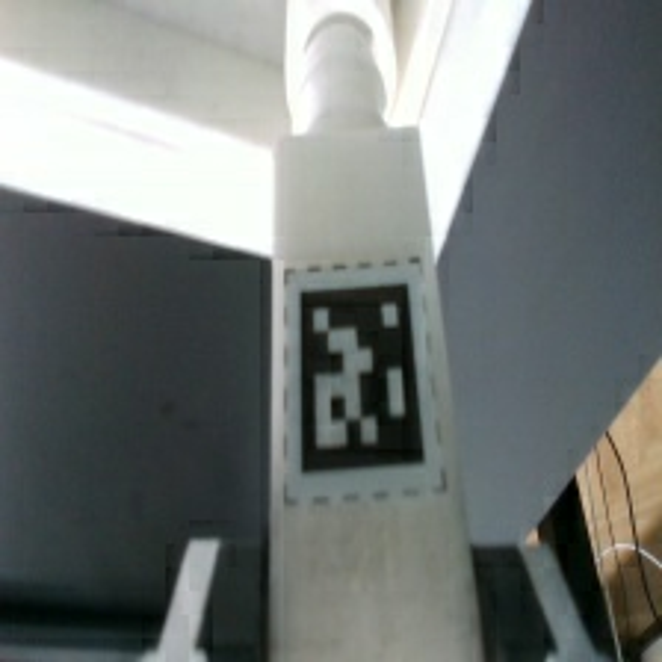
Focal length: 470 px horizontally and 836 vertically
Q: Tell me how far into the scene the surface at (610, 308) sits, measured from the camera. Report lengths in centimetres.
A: approx. 23.9 centimetres
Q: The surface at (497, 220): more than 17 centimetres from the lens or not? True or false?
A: true
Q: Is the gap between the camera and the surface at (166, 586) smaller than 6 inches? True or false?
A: false
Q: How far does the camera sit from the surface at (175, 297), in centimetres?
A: approx. 21.7 centimetres
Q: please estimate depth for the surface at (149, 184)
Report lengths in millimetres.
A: approx. 147 millimetres
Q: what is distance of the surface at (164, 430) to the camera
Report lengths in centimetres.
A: approx. 26.6 centimetres
